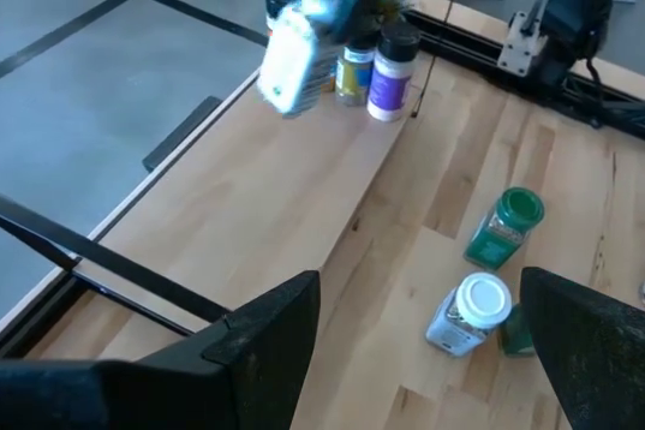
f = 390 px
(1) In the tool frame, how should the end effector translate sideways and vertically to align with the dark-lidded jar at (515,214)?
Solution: 11.9 centimetres right; 6.9 centimetres down.
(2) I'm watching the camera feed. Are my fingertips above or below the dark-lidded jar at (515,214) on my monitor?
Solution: Below.
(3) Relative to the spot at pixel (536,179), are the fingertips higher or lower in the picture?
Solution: Lower.
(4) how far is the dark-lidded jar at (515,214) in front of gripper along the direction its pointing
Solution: About 25.6 centimetres.
